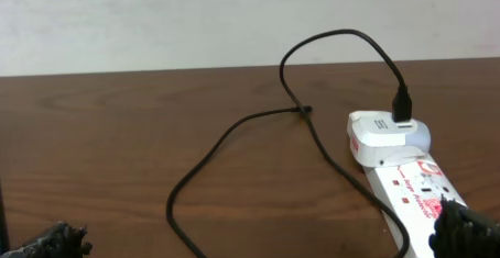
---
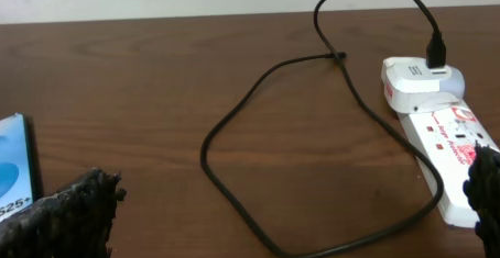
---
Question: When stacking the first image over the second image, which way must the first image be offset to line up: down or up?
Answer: Up.

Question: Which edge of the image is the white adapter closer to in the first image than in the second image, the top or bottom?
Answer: Bottom.

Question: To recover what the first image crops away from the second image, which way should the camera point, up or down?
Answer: Down.

